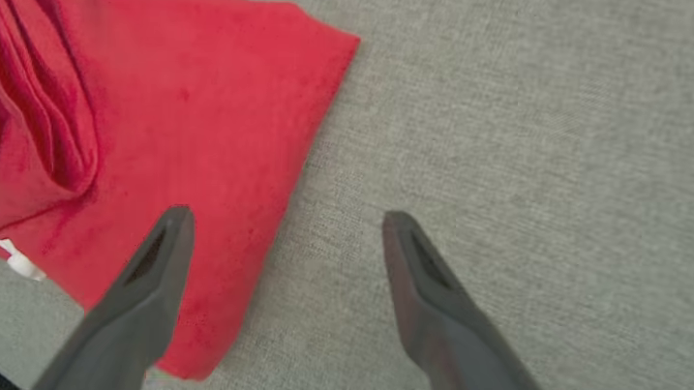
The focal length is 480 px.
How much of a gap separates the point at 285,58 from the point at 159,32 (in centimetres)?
5.3

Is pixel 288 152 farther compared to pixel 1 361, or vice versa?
pixel 1 361

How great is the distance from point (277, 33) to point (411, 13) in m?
0.051

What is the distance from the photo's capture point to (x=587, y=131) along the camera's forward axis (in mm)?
167

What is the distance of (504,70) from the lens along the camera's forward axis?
173mm

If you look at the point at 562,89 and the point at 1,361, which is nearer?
the point at 562,89

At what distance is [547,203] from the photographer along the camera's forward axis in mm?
168

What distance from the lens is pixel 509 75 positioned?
0.565ft

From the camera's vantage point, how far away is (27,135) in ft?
0.533

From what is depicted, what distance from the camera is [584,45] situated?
0.553 ft

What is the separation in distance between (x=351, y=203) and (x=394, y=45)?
0.061 metres

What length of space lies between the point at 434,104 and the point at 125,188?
121mm

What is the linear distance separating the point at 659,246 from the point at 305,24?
0.137 m

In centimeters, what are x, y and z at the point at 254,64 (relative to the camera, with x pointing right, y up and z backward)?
(-3.5, 4.9, -17.2)

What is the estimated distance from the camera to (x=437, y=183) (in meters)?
0.174

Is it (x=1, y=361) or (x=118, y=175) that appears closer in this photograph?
(x=118, y=175)

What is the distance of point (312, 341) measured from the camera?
184 mm

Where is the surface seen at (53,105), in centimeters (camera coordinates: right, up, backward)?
(-11.2, 3.4, -16.5)

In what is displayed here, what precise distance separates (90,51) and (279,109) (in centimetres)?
8.1

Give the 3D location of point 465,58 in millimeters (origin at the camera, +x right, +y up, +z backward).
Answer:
(41, 49, -175)

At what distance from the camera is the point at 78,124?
0.554 ft
